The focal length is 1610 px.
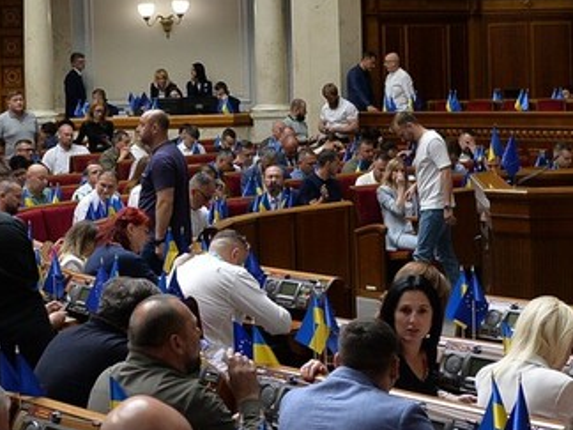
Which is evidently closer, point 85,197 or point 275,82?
point 85,197

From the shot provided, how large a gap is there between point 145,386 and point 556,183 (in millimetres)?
9778

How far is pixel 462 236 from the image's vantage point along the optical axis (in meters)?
14.0

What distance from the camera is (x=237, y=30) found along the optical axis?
75.7ft

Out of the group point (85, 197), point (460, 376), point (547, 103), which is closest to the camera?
point (460, 376)

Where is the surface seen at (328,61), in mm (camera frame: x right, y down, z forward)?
(540, -2009, 21061)

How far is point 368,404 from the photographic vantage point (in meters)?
4.53

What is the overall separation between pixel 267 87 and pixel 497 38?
11.3 feet

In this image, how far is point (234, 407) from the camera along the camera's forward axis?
5672 mm

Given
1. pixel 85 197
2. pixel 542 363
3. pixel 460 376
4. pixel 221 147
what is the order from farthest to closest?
pixel 221 147 → pixel 85 197 → pixel 460 376 → pixel 542 363

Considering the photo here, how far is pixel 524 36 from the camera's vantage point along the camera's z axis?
22373 millimetres

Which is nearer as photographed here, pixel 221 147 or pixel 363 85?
pixel 221 147

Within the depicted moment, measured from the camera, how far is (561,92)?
21.0 m

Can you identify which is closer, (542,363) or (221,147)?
(542,363)

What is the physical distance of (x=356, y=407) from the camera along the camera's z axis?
4.54 meters

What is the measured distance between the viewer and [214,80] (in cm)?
2313

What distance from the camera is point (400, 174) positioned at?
41.1 ft

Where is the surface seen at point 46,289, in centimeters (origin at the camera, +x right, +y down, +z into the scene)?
(-125, 39, 834)

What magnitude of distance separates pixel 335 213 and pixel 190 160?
4.25 meters

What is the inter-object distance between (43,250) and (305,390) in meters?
5.13

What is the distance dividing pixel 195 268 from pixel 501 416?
2725 millimetres

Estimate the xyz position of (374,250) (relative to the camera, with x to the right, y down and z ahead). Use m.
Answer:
(0.71, 0.29, 13.24)

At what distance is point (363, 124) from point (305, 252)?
791 cm
